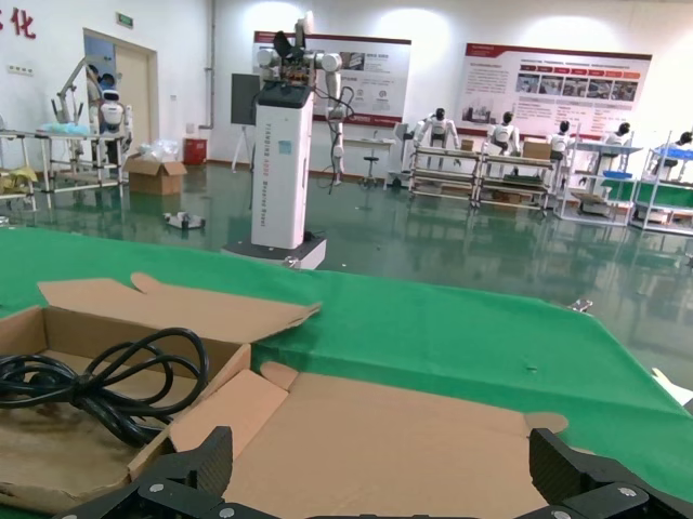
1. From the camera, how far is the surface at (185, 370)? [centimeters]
44.6 centimeters.
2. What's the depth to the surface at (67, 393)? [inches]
Around 13.7 inches.
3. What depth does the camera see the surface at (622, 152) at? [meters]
5.515 meters from the camera.
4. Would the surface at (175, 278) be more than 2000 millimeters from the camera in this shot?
No.
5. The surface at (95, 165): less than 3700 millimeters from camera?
No.
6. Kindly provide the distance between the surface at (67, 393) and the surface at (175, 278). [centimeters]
They're about 38.2 centimeters apart.
